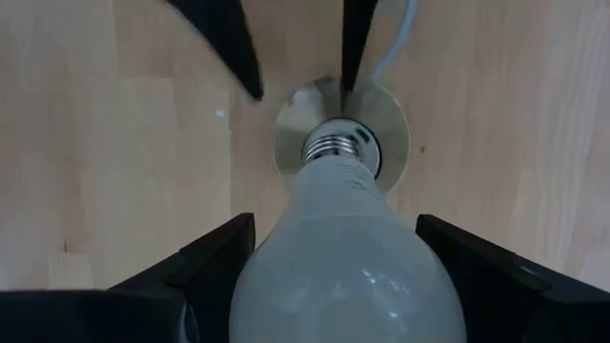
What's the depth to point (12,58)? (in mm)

I'd estimate 238 mm.

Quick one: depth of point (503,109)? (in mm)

It's 214 mm away.

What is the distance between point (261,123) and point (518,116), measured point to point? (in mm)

~182 mm

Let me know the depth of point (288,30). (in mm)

About 217 mm.

